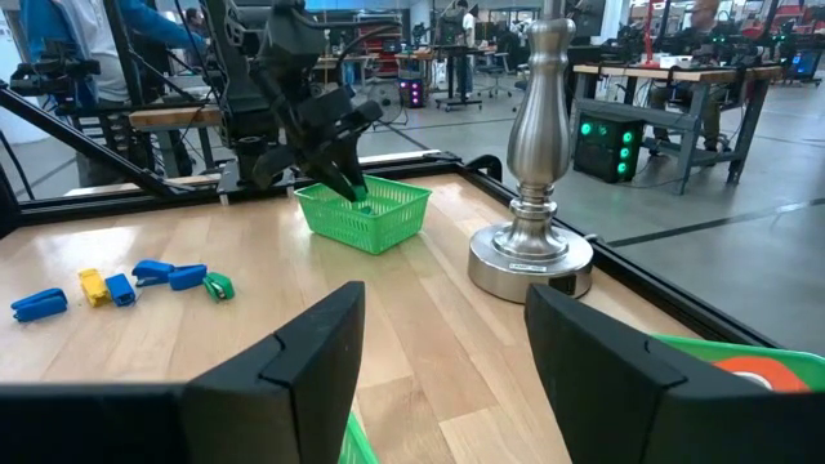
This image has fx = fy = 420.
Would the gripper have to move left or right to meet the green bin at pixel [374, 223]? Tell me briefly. Left for the green bin at pixel [374, 223].
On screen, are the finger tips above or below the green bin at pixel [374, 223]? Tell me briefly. The finger tips appear below the green bin at pixel [374, 223] in the camera image.
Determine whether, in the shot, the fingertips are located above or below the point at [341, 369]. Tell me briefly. In the shot, the fingertips are above the point at [341, 369].
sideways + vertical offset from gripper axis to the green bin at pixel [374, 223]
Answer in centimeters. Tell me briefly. It's 5.4 cm left and 10.2 cm down.
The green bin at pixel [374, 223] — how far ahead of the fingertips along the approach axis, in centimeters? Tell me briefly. 35.5 cm.
